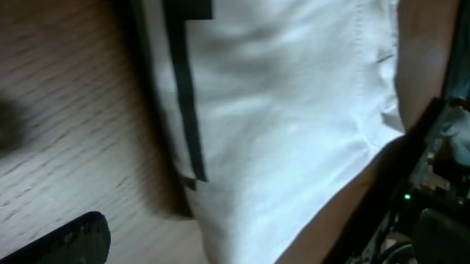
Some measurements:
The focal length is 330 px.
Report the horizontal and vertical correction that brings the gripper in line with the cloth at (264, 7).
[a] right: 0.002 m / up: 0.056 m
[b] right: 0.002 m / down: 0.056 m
[a]
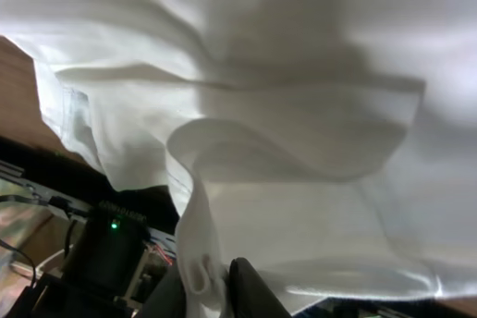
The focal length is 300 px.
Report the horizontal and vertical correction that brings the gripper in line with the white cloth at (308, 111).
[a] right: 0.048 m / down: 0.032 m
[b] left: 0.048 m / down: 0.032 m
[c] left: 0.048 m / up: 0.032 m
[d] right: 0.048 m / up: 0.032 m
[d]
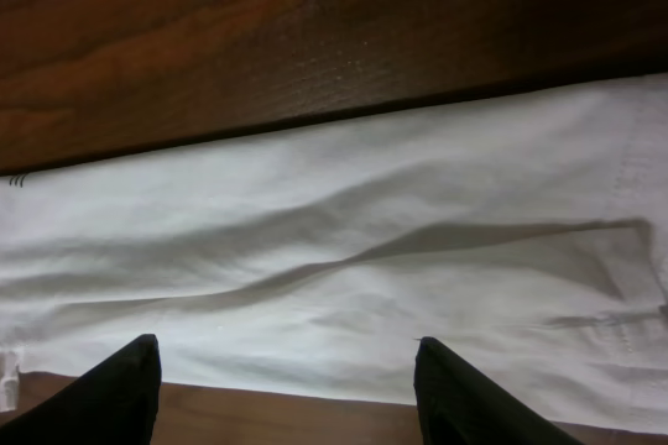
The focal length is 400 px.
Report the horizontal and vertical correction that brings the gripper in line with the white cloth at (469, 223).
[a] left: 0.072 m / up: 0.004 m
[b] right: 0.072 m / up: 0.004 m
[b]
